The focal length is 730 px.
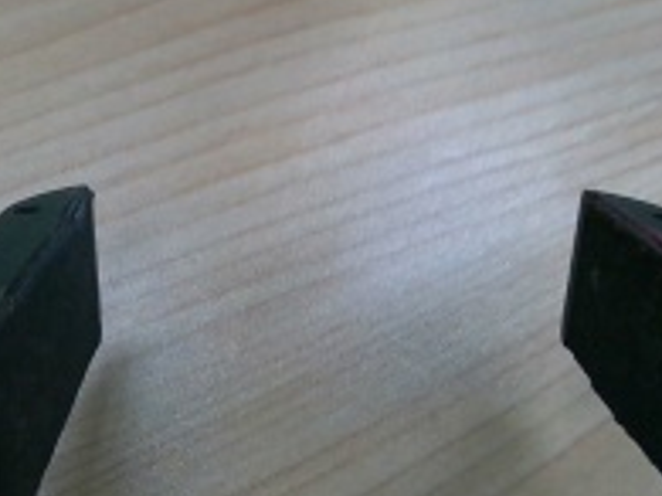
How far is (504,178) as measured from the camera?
0.14 metres

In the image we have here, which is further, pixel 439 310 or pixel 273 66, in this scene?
pixel 273 66

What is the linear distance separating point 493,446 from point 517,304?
0.03 meters

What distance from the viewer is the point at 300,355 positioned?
0.12m

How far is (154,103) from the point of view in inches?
5.36

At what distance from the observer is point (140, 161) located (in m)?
0.13

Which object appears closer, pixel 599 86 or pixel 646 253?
pixel 646 253

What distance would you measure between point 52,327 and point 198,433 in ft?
0.12

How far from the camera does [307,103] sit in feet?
0.47

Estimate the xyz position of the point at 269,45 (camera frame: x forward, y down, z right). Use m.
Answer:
(0.148, -0.042, -0.013)

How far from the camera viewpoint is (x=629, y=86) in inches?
6.21

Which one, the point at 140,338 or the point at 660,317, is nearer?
the point at 660,317

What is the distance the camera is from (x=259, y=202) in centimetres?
12.9

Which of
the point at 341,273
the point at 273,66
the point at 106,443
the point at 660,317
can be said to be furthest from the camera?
the point at 273,66

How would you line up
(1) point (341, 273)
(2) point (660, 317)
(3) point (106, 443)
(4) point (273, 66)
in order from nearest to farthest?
(2) point (660, 317) → (3) point (106, 443) → (1) point (341, 273) → (4) point (273, 66)

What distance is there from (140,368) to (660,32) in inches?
5.32

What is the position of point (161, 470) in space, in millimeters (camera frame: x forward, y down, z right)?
(104, 31, -24)

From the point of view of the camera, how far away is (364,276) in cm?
12.5

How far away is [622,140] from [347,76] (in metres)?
0.06

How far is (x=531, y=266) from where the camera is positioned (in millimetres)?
131

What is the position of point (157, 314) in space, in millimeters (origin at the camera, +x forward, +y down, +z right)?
(115, 10, -28)

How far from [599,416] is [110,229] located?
0.08 meters
